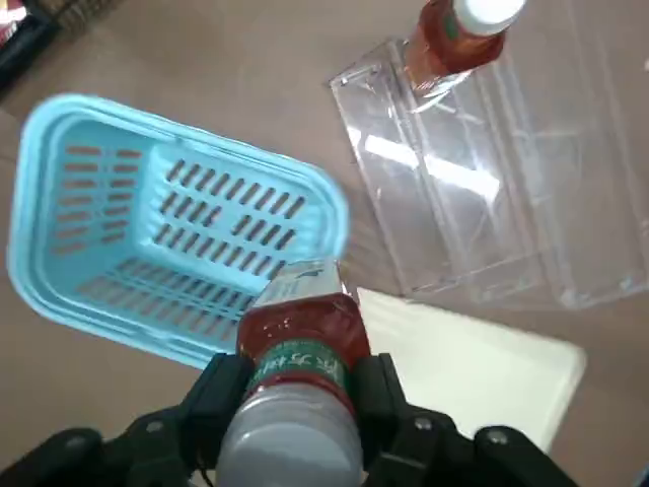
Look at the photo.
distance from the surface at (x=109, y=162) to the surface at (x=300, y=68) is roughly 10.5 inches
Between the surface at (x=61, y=98) and the surface at (x=300, y=68), the one lying at greater depth is the surface at (x=300, y=68).
The surface at (x=508, y=146) sits 20.0 inches from the camera.
The estimated depth of the surface at (x=446, y=204) from the camera is 20.9 inches.
The surface at (x=604, y=183) has a depth from the camera of 20.1 inches.
The camera is separated from the surface at (x=518, y=49) by 19.1 inches.
The direct distance between the surface at (x=604, y=183) and the surface at (x=446, y=204) works out to 8.1 inches.
The distance from the camera to the surface at (x=109, y=162) is 18.5 inches.
